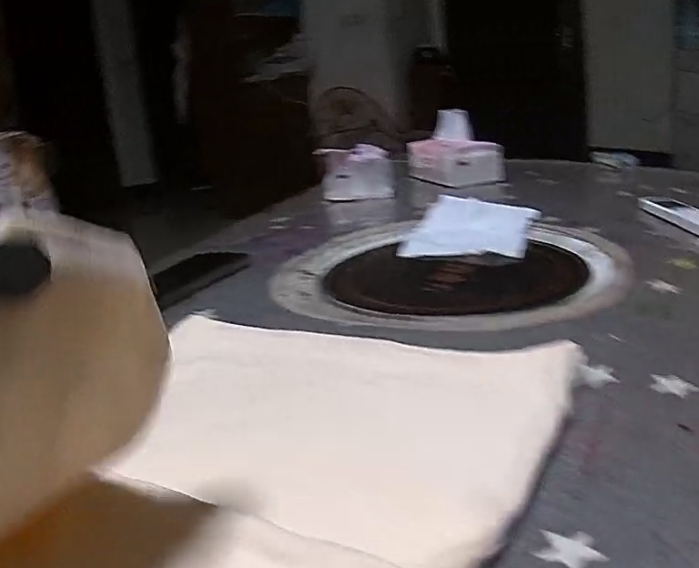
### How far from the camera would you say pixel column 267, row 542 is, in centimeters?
24.9 centimeters or so.

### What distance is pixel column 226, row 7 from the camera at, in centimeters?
About 367.9 centimeters.

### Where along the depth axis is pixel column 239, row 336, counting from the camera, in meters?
Close to 0.463 meters.

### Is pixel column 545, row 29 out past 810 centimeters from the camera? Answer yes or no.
no

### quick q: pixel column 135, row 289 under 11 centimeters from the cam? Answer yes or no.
no

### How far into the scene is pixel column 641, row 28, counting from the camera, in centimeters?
That's 420.9 centimeters.

